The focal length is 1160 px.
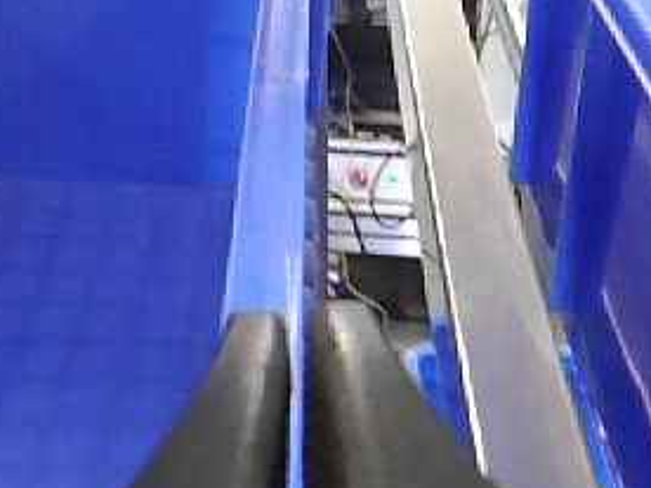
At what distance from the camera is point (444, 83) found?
24.49 inches

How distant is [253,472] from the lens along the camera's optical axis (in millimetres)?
90

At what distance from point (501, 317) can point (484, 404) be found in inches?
2.00

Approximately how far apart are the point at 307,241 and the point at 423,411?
0.144 metres

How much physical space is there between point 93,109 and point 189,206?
0.198 feet

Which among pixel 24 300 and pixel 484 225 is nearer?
pixel 24 300

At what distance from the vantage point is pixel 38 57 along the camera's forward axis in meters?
0.494

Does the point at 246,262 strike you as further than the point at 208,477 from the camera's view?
Yes

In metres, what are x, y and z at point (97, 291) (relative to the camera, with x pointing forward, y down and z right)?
(0.463, 0.018, -0.090)

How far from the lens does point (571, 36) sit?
0.459 m

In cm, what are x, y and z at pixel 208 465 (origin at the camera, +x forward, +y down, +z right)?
(9.0, 1.6, -0.9)

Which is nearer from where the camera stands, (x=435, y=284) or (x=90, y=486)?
(x=90, y=486)

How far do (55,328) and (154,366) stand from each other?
0.141ft

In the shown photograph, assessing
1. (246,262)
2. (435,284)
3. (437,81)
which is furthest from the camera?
(437,81)

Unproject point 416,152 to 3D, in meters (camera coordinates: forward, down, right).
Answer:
(0.589, -0.046, 0.046)

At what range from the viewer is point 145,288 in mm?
467

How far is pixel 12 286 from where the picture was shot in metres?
0.463

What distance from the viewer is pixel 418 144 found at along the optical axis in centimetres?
58.0

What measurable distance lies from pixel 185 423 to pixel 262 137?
175 mm

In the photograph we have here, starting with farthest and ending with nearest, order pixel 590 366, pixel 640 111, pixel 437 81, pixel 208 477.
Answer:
1. pixel 437 81
2. pixel 590 366
3. pixel 640 111
4. pixel 208 477

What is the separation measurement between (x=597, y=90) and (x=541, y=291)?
0.093m

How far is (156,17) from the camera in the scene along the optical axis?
48.3 cm

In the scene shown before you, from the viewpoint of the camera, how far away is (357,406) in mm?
100
